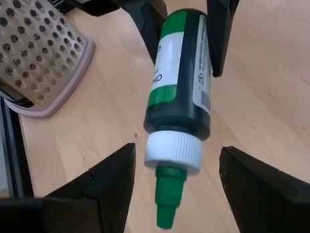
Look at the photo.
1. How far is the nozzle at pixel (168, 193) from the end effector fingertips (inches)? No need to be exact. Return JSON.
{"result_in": 1}
